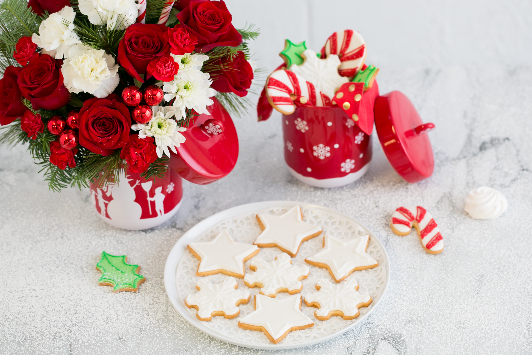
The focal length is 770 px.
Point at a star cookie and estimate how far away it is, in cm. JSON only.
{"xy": [276, 317], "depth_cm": 85.8}
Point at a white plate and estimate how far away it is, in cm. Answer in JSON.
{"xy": [244, 234], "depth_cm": 99.6}
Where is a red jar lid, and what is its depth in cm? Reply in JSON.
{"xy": [403, 136], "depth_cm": 103.4}
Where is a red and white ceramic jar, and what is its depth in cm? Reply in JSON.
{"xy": [138, 201], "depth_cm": 97.7}
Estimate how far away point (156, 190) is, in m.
0.977
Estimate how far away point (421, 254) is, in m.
0.962
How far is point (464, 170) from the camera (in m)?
1.129
